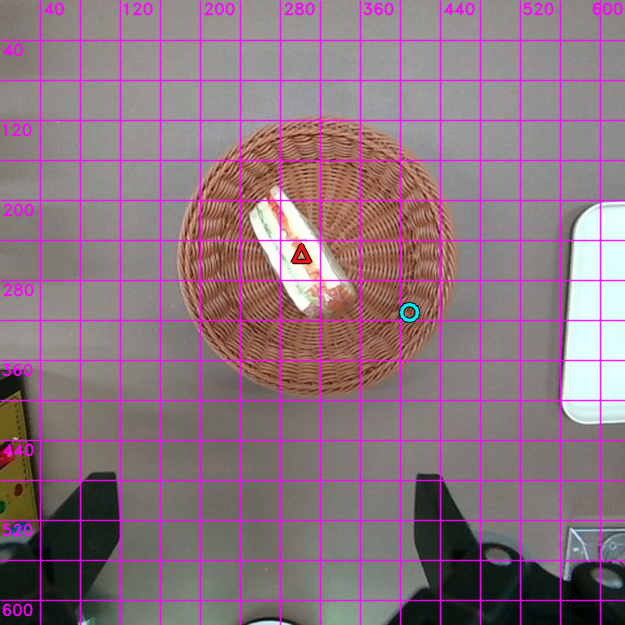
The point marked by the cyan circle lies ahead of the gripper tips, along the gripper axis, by 0.406 metres.
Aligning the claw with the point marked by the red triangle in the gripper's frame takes 0.008 metres to the right and 0.061 metres up.
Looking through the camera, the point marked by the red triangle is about 0.484 metres away.
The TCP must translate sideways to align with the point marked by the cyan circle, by 0.128 metres to the right.
